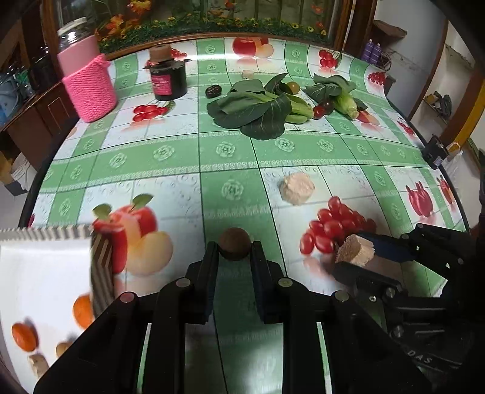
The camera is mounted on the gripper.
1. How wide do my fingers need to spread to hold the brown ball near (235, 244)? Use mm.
20 millimeters
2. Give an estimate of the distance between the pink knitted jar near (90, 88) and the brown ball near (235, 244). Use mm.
298 millimeters
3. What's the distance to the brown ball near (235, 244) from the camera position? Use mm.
113 millimeters
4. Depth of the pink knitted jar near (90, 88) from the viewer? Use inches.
7.1 inches
